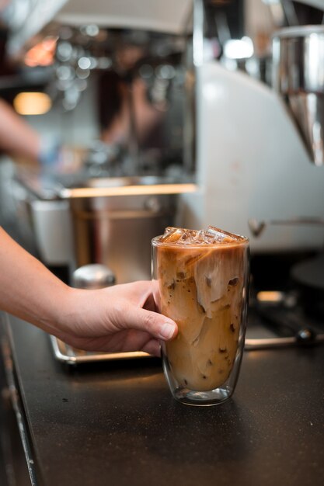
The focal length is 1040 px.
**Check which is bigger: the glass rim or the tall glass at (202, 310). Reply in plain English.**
Comparing the real dimensions of the glass rim and the tall glass at (202, 310), the bigger is the tall glass.

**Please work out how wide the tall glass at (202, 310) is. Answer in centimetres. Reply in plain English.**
From the image, the width of the tall glass at (202, 310) is estimated at 7.2 cm.

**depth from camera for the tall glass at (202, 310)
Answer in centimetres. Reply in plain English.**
The scene depth at the tall glass at (202, 310) is 88.2 cm.

